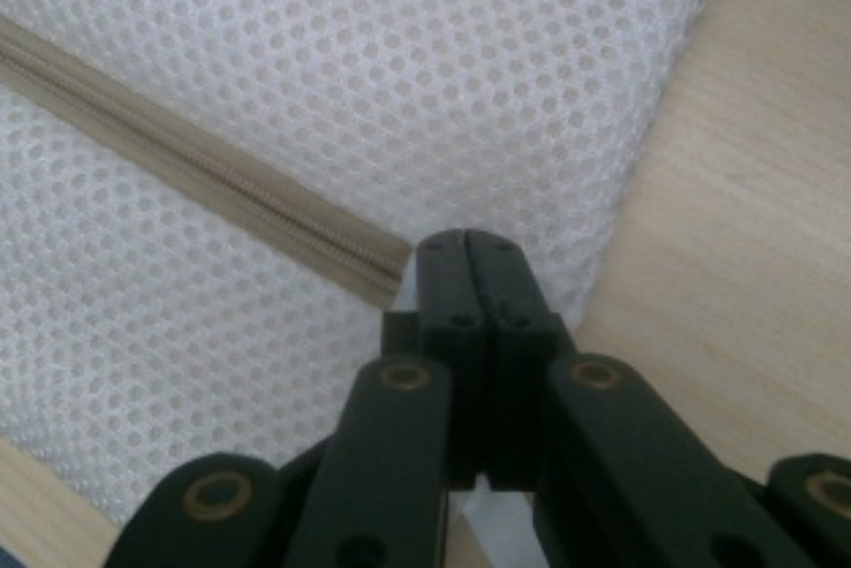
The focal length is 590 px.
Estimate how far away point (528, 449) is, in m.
0.076
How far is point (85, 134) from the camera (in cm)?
14.2
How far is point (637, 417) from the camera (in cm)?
6.1
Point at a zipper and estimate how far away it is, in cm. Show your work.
Location: (240, 188)
Opposite edges: (98, 140), (127, 88)
Size in pixels = sqrt((127 - 98)^2 + (140 - 88)^2) = 60 px
Physical size: about 1.5 cm
Depth = focal length * physical size / size in pixels = 590 * 1.5 / 60 = 14.8 cm
